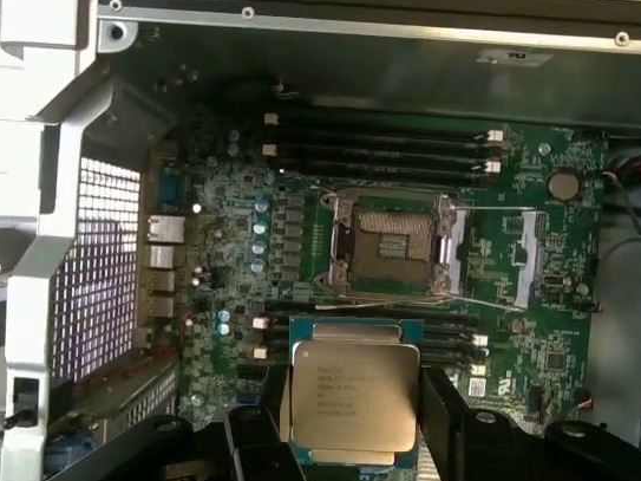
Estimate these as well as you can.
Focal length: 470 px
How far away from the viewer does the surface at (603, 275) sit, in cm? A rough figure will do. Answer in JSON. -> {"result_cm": 33}
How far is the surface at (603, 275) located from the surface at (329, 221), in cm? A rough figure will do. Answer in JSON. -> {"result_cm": 20}
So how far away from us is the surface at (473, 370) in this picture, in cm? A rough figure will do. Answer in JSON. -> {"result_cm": 31}
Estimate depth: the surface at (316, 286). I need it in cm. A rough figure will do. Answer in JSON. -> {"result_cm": 33}
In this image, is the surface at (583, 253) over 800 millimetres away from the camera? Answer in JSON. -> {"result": false}
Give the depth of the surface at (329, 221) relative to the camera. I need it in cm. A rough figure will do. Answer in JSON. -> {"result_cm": 33}
